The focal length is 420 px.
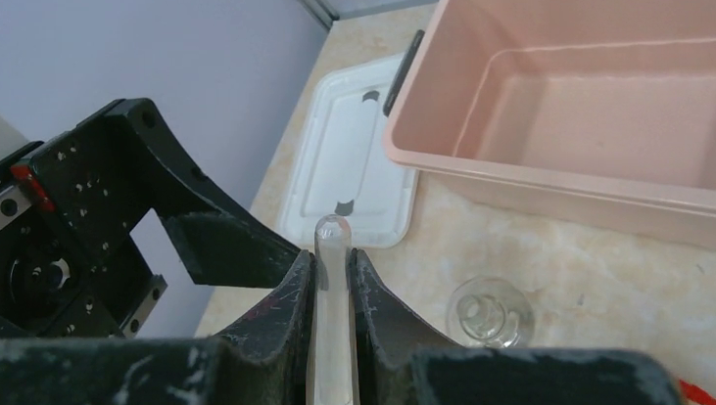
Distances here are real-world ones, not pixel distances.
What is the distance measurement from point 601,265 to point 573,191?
0.139 meters

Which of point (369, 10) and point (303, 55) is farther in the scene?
point (303, 55)

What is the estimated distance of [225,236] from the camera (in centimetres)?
19.5

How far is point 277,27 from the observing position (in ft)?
2.467

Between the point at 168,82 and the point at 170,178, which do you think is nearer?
the point at 170,178

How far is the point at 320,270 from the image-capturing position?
0.134m

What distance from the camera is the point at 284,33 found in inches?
30.14

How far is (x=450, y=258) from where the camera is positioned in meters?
0.466

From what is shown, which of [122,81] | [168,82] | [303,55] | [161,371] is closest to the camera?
[161,371]

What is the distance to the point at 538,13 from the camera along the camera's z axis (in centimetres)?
41.7

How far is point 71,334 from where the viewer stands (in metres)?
0.154

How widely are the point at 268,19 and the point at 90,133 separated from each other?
643 mm

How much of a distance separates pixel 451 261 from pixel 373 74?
1.098 feet

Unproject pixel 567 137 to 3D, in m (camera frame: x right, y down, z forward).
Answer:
(0.218, -0.068, 0.443)

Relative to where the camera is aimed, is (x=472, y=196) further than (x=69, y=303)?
Yes

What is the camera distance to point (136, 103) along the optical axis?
0.177m

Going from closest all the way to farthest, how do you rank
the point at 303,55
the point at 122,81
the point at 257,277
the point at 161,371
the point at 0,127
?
the point at 161,371 < the point at 0,127 < the point at 257,277 < the point at 122,81 < the point at 303,55

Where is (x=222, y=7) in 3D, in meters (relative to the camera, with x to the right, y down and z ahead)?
(-0.217, -0.313, 0.668)

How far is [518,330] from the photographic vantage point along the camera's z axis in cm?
39.5

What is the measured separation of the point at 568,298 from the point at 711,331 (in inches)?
3.92

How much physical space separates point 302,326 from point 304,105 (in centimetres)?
67.7

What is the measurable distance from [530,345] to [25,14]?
66.0cm

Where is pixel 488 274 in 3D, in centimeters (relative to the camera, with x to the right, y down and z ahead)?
(13.3, 7.4, 43.6)
